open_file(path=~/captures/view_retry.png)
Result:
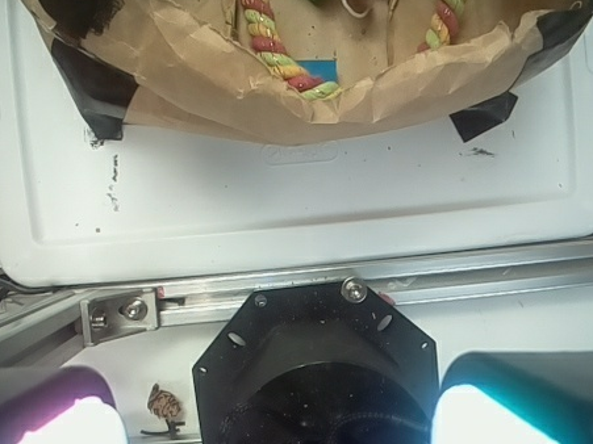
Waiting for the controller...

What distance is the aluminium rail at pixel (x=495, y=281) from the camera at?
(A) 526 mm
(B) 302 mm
(B) 302 mm

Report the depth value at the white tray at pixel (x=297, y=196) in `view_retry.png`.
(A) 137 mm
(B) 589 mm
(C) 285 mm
(C) 285 mm

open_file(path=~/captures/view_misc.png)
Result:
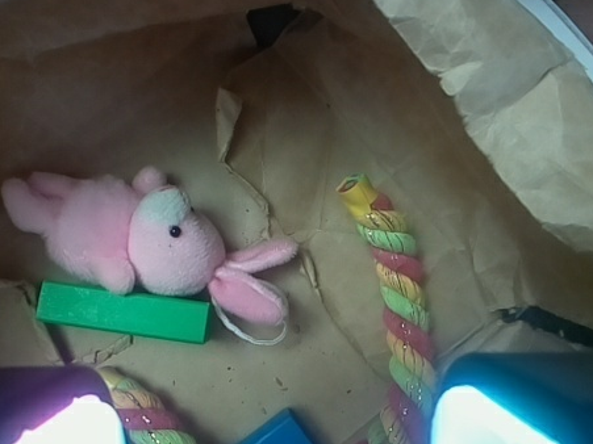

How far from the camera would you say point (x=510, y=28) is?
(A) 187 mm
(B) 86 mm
(B) 86 mm

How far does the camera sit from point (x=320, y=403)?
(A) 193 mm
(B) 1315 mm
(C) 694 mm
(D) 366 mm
(A) 193 mm

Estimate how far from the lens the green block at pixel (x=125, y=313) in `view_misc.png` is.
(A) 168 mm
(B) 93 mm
(A) 168 mm

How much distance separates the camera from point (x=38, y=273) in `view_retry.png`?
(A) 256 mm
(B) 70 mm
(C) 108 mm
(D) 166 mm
(A) 256 mm

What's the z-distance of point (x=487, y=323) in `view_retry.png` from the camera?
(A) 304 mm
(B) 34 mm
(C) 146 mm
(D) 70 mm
(A) 304 mm

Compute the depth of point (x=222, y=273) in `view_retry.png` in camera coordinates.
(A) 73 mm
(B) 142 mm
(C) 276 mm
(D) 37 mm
(C) 276 mm

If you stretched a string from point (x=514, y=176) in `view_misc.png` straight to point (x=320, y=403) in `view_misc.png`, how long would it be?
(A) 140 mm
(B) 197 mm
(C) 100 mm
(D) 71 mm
(A) 140 mm

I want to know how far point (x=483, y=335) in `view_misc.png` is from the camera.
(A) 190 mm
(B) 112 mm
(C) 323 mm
(A) 190 mm

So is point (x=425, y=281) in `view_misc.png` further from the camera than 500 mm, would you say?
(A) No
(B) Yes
(A) No

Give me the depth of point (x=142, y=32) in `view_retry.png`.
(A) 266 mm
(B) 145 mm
(B) 145 mm

